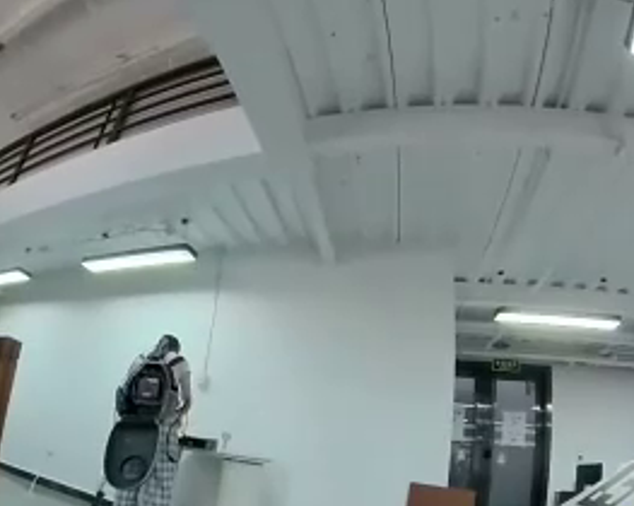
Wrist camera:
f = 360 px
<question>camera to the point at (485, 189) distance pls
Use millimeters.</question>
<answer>2580 mm</answer>
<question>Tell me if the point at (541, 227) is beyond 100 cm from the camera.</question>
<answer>Yes</answer>
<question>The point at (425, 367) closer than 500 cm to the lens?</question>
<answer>Yes</answer>
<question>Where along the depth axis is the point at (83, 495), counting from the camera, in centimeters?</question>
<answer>238.8 cm</answer>
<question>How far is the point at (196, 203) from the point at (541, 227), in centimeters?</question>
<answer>264.1 cm</answer>
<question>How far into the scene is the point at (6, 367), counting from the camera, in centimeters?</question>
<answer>178.0 cm</answer>
